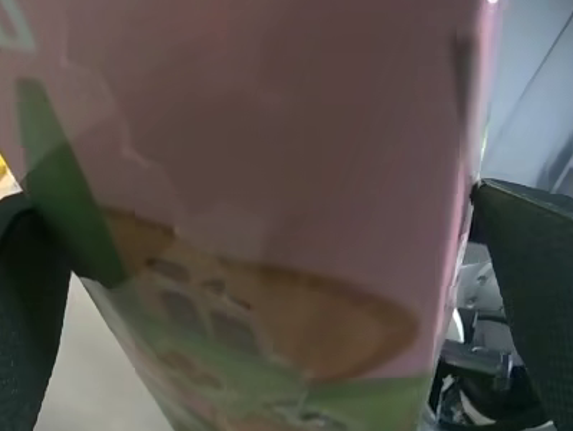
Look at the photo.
Input: Please report the distance between the lens and pixel (544, 216).
Output: Estimated at 8 cm.
Input: How distant is pixel (544, 216) from pixel (82, 270)?
Output: Just about 7 cm.
Input: Is pixel (331, 259) nearer to the camera than pixel (204, 413), or the other way round?
Output: Pixel (331, 259), by the look of it.
Input: distance camera pixel (82, 270)
Output: 8 cm, roughly.
Input: Estimate the camera's range to pixel (359, 267).
Output: That's 7 cm.
Input: For this image, determine the depth of pixel (241, 242).
Output: The camera is 7 cm from pixel (241, 242).
Input: does pixel (111, 210) exceed 10 cm in distance from the camera
(yes/no)
Output: No.
